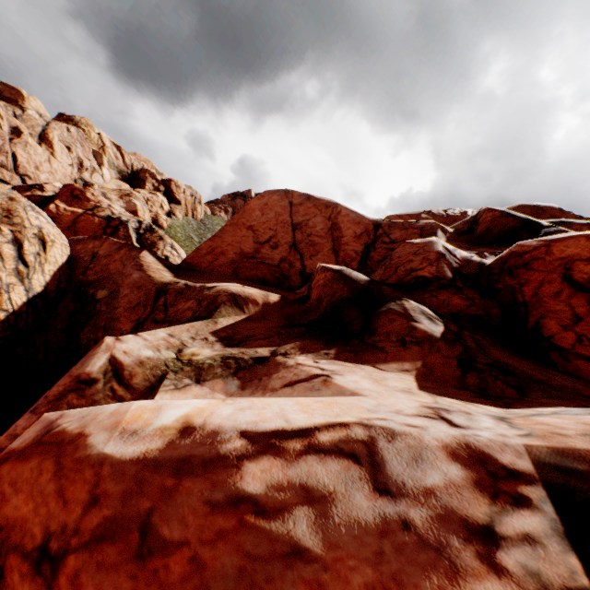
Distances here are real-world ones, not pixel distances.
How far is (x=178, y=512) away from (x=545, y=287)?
13.7 metres

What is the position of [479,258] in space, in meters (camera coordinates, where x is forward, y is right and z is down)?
(15.30, 9.58, -1.89)

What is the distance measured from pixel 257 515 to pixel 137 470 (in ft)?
4.07

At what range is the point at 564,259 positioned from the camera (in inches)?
428

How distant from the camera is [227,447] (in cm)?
318

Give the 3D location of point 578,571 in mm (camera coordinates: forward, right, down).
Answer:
(2639, 2536, 2470)

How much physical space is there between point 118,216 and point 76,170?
16981 mm

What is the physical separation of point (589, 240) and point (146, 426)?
14796 millimetres

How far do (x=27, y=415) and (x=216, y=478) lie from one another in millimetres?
7134

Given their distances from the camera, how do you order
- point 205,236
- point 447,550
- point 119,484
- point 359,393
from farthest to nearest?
point 205,236, point 359,393, point 119,484, point 447,550

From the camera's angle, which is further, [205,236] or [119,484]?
[205,236]

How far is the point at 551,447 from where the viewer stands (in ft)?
12.0

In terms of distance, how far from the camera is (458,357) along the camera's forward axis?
8891 mm

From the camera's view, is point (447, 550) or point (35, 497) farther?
point (35, 497)

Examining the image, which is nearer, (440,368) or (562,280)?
(440,368)

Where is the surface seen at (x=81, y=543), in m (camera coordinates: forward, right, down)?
(2.78, -2.01, 2.34)

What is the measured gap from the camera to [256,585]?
2.46 m

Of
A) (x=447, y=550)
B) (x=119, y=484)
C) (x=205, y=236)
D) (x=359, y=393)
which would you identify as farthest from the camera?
(x=205, y=236)

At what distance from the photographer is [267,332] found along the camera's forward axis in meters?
12.4

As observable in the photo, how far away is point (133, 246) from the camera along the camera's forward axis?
19812mm

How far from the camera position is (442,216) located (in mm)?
30109

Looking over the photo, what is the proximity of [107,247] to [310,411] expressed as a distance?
21075 mm

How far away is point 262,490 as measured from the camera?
284 centimetres
